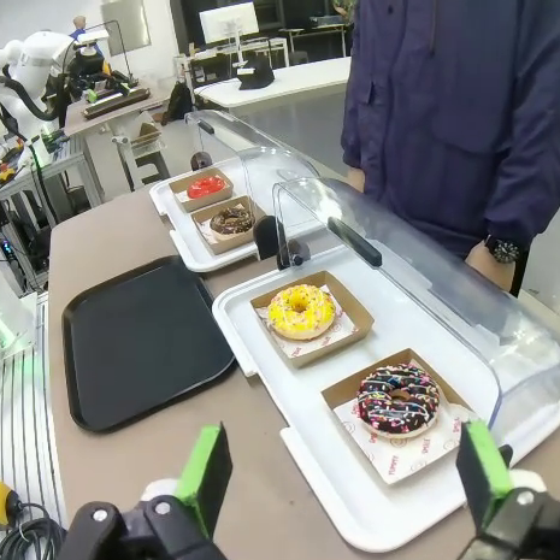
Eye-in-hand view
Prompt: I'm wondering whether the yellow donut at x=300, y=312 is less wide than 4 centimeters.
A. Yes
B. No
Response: B

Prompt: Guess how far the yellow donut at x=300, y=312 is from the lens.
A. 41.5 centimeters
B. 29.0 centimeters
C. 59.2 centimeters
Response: C

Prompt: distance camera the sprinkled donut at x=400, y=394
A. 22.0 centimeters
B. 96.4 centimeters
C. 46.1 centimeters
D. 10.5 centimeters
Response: C

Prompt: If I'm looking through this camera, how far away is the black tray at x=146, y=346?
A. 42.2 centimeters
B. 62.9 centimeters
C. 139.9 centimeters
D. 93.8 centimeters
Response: B

